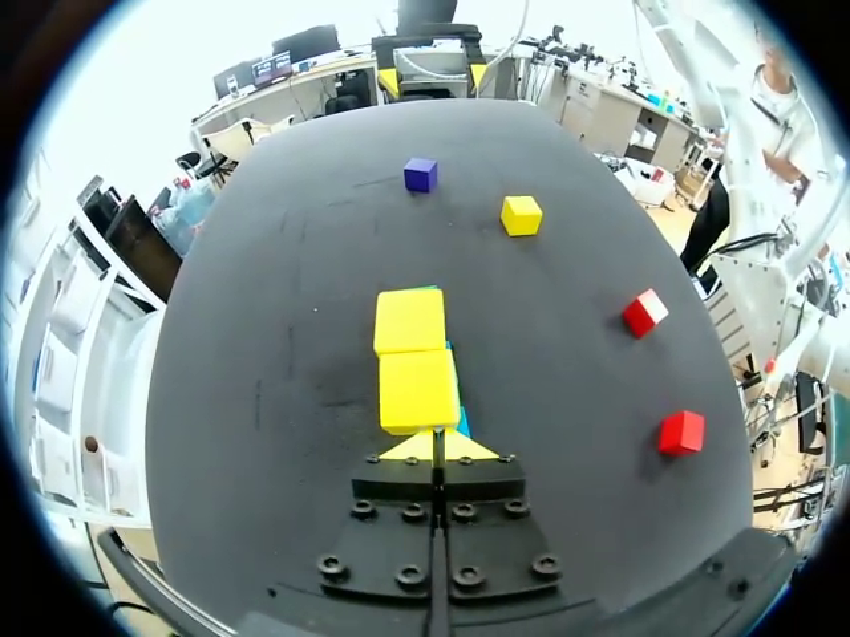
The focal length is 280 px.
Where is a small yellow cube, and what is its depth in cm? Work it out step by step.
Position in the image: (408, 315)
Edges: (374, 324), (444, 318)
Span in the image = sqrt((444 - 374)**2 + (324 - 318)**2) = 70 px
Physical span ~ 3.1 cm
Distance = focal length * physical span / span in the image = 280 * 3.1 / 70 = 12.4 cm
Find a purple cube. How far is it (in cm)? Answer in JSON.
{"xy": [420, 171], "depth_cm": 28.2}
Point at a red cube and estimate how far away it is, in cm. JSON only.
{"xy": [644, 312], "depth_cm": 19.7}
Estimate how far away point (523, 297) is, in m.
0.235
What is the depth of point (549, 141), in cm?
39.7
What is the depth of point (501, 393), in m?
0.196
